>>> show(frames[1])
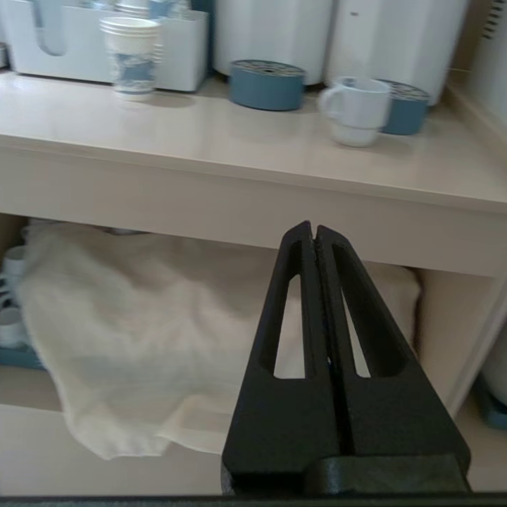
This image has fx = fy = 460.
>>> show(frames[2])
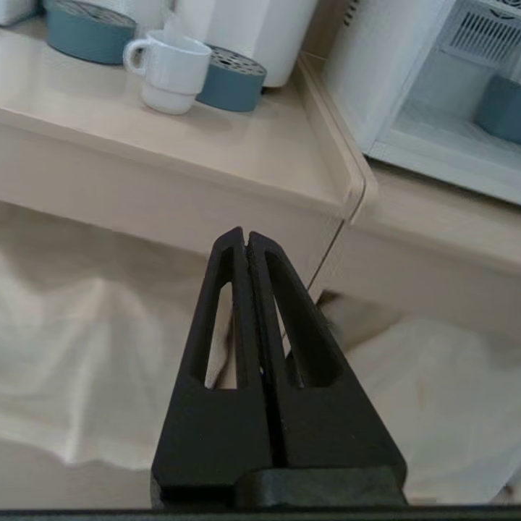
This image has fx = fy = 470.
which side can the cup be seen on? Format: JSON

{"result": "left"}

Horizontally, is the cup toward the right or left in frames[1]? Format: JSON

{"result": "right"}

